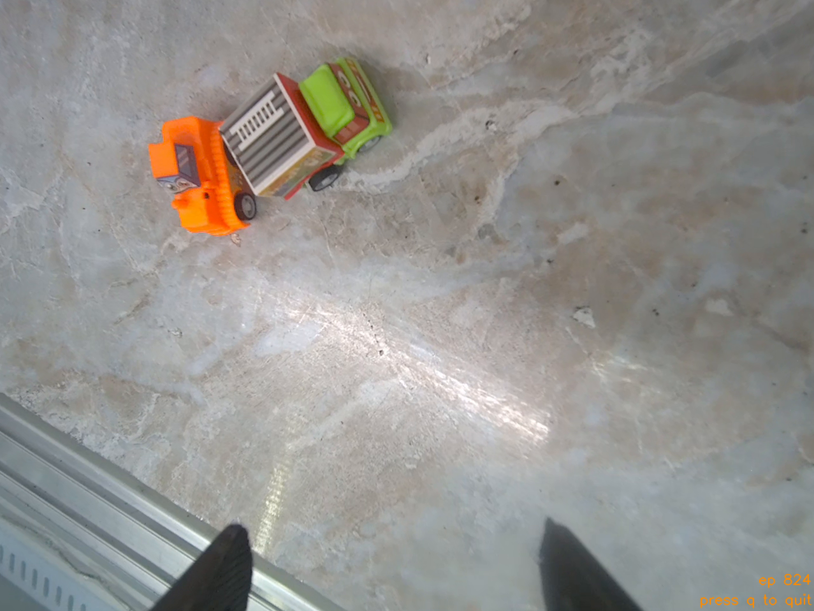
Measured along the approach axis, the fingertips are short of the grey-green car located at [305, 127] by 0.09 m.
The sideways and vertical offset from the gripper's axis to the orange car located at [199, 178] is 0.08 m to the left and 0.05 m up.
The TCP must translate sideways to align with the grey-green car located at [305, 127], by 0.03 m to the left.
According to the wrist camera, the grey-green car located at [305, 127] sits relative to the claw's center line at 0.07 m up.
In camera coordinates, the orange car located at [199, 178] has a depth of 0.17 m.
